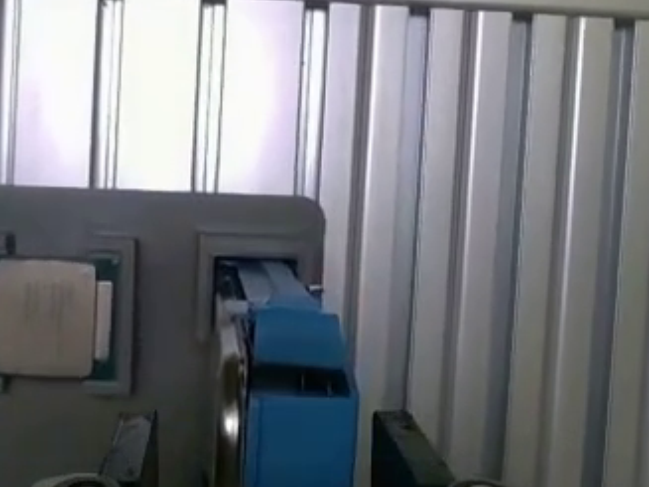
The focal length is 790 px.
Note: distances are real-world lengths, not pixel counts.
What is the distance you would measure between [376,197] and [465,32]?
0.236 ft

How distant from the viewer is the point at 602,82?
318mm

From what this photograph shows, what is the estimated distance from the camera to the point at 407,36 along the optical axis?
30.7cm

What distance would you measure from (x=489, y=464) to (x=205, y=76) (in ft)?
0.616

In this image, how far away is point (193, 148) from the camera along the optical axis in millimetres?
295

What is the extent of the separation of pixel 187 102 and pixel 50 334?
0.100 metres

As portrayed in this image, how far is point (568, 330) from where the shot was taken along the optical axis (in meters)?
0.325

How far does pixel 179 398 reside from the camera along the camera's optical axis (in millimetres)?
293

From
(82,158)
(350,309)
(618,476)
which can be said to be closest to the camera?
(82,158)

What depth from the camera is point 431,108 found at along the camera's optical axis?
30.8 cm

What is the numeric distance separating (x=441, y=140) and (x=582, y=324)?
0.092 m

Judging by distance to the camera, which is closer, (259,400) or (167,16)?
(259,400)

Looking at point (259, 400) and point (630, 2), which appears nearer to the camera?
point (259, 400)

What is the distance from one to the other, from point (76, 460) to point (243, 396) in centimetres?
16.8

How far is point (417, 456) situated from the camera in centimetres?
13.6

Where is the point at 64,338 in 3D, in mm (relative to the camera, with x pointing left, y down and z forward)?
(93, 34, 272)

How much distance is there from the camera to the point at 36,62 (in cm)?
28.3

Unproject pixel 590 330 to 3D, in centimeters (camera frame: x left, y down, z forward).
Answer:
(-10.3, 3.4, 32.6)

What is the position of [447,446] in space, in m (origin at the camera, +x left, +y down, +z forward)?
(-0.047, 0.079, 0.321)

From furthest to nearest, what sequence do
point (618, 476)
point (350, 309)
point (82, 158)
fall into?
point (618, 476)
point (350, 309)
point (82, 158)

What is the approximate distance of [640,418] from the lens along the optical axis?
333mm

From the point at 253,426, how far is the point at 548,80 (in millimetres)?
218

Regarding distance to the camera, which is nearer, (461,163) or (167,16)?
(167,16)
